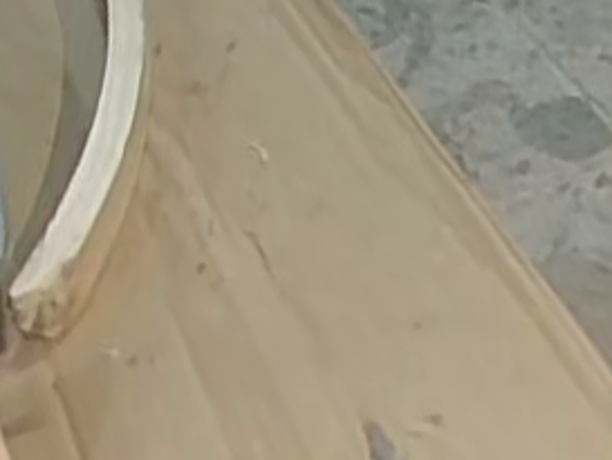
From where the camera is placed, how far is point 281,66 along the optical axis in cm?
72.0

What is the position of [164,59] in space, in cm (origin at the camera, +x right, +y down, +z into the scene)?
(-7.6, -9.2, 72.4)

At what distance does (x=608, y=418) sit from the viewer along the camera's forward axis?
530 millimetres

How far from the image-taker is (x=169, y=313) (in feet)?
1.97

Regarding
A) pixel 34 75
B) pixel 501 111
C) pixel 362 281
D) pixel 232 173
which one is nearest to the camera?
pixel 362 281

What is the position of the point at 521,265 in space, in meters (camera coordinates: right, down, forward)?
(0.094, 0.016, 0.582)

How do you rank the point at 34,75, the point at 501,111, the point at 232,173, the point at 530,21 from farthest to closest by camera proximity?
1. the point at 530,21
2. the point at 501,111
3. the point at 34,75
4. the point at 232,173

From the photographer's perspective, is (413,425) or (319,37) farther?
(319,37)

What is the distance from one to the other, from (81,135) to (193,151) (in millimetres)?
58

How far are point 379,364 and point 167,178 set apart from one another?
0.16 meters

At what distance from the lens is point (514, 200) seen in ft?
5.84

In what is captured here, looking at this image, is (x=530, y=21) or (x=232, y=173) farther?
(x=530, y=21)

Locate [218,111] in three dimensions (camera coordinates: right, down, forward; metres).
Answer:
(-0.045, -0.062, 0.694)

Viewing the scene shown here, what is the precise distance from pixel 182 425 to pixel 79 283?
0.293 feet

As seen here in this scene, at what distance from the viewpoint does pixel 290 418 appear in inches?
21.64

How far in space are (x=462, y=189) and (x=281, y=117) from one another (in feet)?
0.36

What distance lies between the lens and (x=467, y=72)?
2033mm

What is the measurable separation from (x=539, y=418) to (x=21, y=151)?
31.4 centimetres

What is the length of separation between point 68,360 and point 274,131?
0.16m

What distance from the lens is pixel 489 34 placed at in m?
2.12

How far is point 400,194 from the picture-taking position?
0.63 meters

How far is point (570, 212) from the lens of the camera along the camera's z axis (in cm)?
176.7
